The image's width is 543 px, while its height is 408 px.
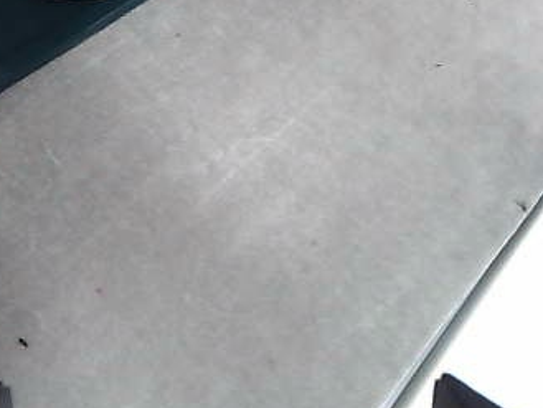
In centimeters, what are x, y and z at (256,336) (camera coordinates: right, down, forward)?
(-0.8, 6.8, 38.6)

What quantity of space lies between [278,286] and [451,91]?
0.637 feet

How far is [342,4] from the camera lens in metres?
0.49

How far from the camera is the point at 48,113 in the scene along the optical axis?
0.39 metres

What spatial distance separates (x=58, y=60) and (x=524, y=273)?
301 mm

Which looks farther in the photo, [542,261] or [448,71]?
[448,71]

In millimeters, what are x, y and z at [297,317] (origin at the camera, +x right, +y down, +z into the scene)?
(14, 61, 399)

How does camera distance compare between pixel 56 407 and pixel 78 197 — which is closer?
pixel 56 407

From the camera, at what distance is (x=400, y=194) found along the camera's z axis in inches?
17.95

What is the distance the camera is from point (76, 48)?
1.339 feet

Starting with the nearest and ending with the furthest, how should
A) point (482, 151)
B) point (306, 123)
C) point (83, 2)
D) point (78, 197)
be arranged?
point (78, 197)
point (83, 2)
point (306, 123)
point (482, 151)

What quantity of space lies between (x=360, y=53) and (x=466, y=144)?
8.9 centimetres

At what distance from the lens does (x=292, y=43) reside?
46.8 centimetres

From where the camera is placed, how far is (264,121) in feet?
1.44

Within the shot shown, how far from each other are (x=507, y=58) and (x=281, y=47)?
6.85 inches

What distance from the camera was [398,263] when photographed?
43.7 cm

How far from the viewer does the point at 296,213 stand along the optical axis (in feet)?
1.39

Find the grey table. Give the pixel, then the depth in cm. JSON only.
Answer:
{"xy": [311, 184], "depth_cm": 43.4}
